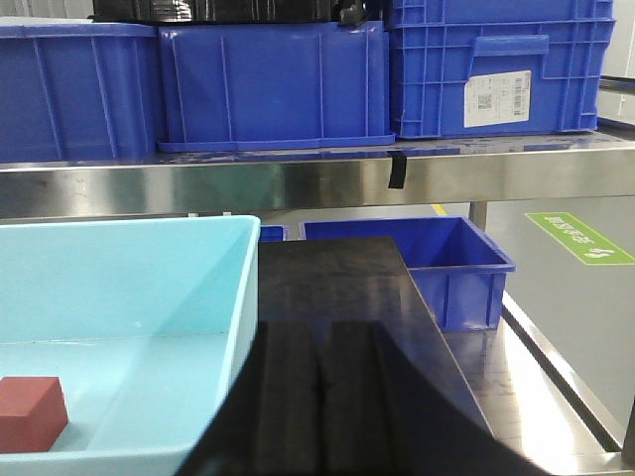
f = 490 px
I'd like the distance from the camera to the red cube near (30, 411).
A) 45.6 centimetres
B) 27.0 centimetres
B

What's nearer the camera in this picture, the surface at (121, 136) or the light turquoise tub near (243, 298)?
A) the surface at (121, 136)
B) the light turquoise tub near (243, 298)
B

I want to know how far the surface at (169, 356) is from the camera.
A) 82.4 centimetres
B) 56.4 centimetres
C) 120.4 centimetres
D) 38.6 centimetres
D

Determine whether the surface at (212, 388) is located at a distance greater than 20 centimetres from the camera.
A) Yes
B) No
A

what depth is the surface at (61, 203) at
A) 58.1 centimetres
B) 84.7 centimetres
A

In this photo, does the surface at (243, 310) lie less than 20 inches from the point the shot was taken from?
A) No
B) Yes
B

